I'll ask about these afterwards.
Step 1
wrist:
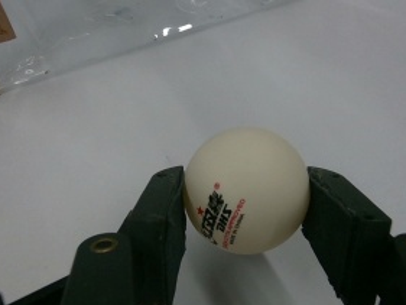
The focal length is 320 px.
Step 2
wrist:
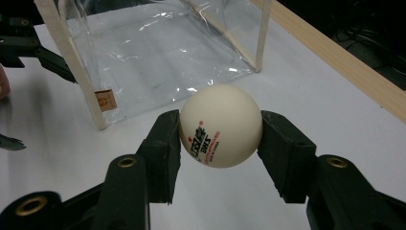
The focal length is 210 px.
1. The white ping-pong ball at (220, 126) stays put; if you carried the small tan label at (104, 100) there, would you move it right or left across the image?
Right.
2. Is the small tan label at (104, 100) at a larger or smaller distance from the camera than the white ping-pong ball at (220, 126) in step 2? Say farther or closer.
Farther.
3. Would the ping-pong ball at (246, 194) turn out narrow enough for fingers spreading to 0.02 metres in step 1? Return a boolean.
False
